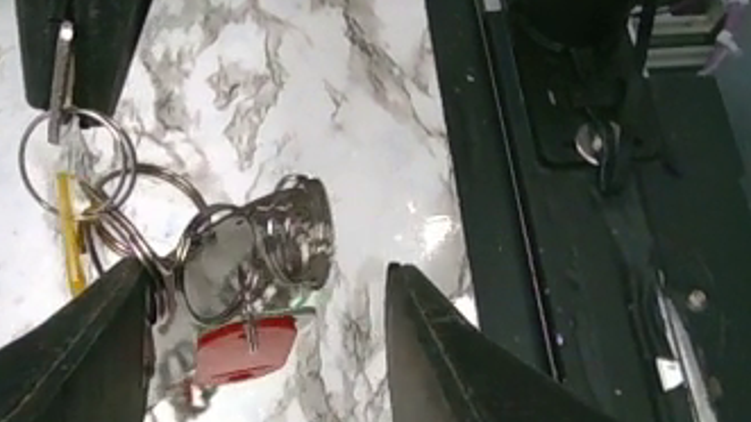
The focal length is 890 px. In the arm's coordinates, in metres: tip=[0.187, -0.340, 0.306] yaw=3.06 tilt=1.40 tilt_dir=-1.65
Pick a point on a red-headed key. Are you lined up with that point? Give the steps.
Red-headed key: at (241, 348)
Where the gripper would land if it went straight down: (273, 331)
Gap right in the picture: about -0.006 m
Gap up in the picture: about 0.000 m
Picture right, in the arm's axes = (cos(yaw), sin(yaw)) = (cos(3.06), sin(3.06)) = (-0.997, 0.082)
Picture up, in the arm's axes = (-sin(yaw), cos(yaw)) = (-0.082, -0.997)
Move = gap right * picture right + gap up * picture up = -0.006 * (-0.997, 0.082) + 0.000 * (-0.082, -0.997) = (0.006, 0.000) m
Target = tip + move = (0.187, -0.340) + (0.006, 0.000) = (0.193, -0.340) m
Distance to move = sqrt(0.006^2 + 0.000^2) = 0.006 m
Lined up (within 0.02 m)? 0.006 < 0.02, so yes
